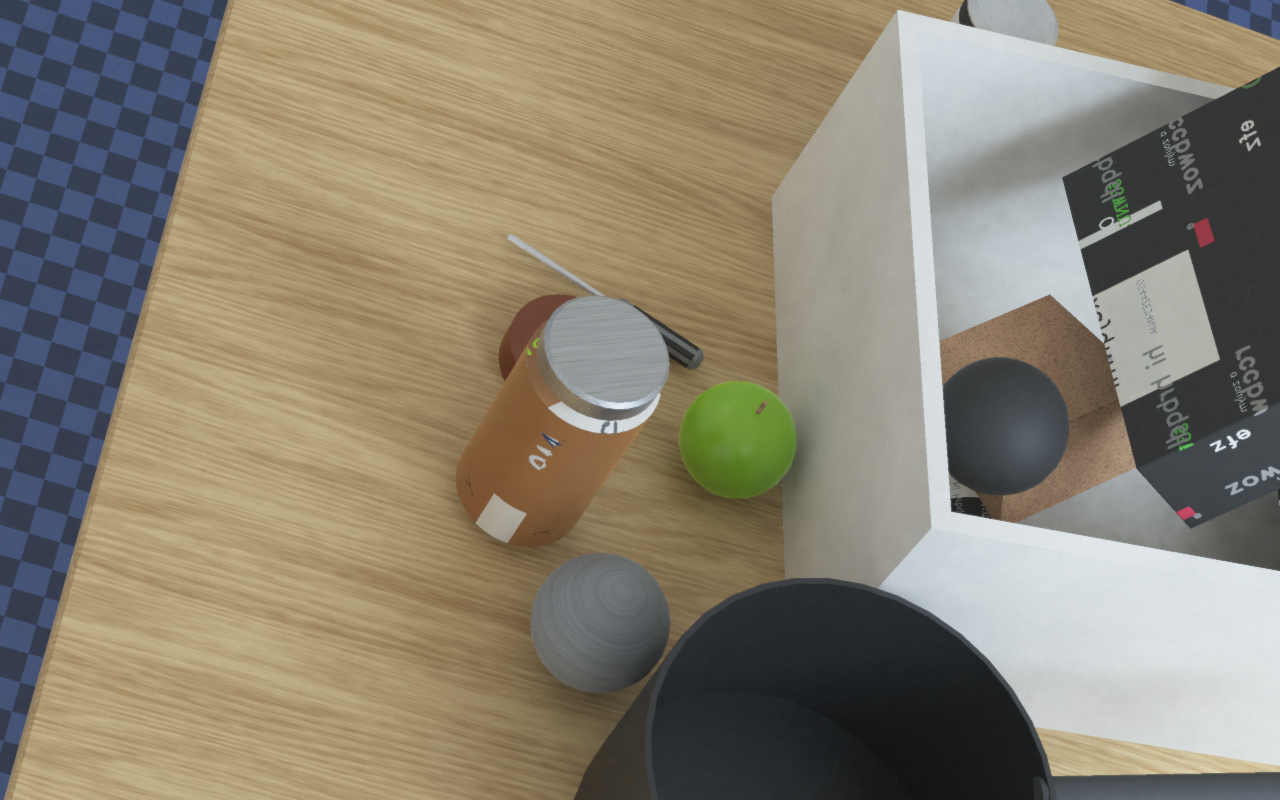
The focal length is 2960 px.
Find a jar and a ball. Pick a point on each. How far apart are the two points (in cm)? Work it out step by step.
Jar: at (562, 420), depth ≈ 135.6 cm
Ball: at (1003, 426), depth ≈ 139.0 cm
Difference across the image ≈ 20.6 cm
Depth difference = 139.0 − 135.6 = 3.4 cm
Total distance = √(difference across the image² + depth difference²) = √(20.6² + 3.4²) = 20.9 cm
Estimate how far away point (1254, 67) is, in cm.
181.3
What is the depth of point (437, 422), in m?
1.475
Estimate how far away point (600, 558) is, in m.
1.397
